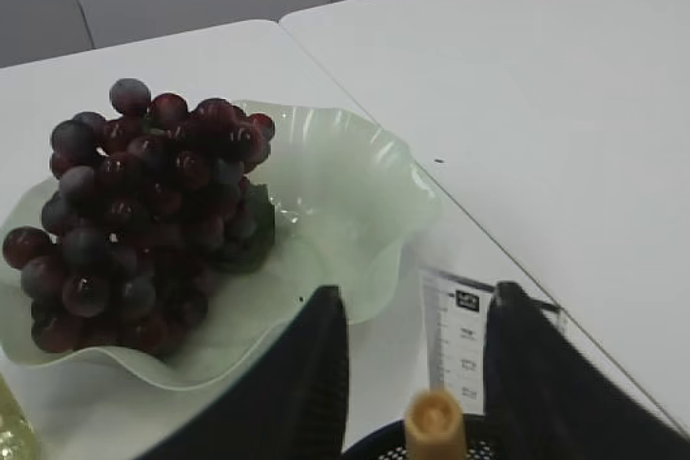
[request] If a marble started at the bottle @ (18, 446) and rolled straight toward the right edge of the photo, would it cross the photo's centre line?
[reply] yes
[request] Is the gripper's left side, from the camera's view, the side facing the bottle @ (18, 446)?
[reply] yes
